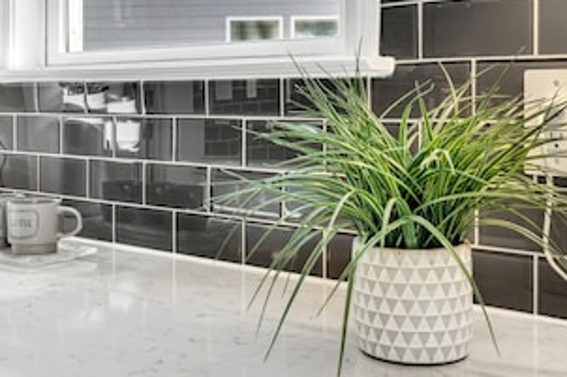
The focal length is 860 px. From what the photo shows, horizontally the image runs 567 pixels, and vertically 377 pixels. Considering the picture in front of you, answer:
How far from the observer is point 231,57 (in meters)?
1.68

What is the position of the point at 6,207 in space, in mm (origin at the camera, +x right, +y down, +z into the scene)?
(-551, 37, 1700)

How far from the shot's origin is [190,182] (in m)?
1.69

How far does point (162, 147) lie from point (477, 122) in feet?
2.75

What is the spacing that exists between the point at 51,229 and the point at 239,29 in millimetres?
543

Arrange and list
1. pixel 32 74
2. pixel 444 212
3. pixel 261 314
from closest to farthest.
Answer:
pixel 444 212
pixel 261 314
pixel 32 74

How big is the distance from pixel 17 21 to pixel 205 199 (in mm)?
727

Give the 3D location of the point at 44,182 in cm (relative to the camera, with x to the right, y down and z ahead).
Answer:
(-56, -1, 199)

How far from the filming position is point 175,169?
172 cm

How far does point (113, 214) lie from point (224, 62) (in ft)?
1.57

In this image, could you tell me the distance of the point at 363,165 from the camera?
104 cm

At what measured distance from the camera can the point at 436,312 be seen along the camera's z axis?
1.04m

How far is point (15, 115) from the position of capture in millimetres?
2040

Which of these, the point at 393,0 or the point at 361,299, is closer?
the point at 361,299

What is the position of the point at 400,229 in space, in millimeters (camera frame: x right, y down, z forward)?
(143, 49, 1055)

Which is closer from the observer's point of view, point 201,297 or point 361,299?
point 361,299

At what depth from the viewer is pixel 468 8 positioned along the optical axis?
1.28m

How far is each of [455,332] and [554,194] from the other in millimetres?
210

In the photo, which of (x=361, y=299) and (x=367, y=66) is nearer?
(x=361, y=299)

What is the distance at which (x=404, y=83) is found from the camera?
1380 mm

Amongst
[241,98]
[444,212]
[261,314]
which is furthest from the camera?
[241,98]

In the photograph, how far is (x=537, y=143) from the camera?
1045 mm

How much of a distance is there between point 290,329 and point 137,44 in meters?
0.90
